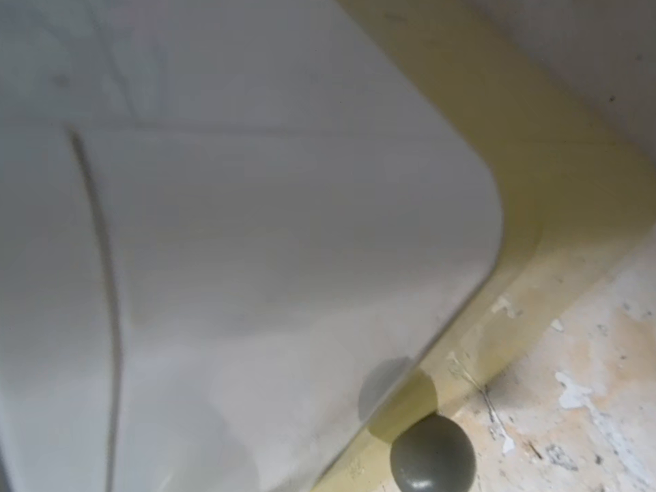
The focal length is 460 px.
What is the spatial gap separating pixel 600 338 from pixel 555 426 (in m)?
0.034

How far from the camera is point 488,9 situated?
161 millimetres

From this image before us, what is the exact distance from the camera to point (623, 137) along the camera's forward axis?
0.420 feet

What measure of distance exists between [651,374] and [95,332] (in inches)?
5.70

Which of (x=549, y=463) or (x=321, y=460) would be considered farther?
(x=549, y=463)

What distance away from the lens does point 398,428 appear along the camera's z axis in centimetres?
14.2

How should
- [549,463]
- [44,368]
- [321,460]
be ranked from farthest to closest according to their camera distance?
[549,463]
[321,460]
[44,368]

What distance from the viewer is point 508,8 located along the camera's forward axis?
0.155 metres

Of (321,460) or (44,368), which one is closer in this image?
(44,368)

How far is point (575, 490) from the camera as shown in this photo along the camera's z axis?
0.480ft

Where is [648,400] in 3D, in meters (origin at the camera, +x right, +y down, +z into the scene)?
(0.093, 0.042, 0.128)

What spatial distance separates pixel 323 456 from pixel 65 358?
8.6 cm

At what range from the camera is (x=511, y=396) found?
163 mm

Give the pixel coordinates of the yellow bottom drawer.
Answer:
[570, 183]

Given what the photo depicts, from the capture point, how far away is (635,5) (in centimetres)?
12.7

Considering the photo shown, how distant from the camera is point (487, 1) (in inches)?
6.33

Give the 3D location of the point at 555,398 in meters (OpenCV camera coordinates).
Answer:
(0.077, 0.048, 0.150)
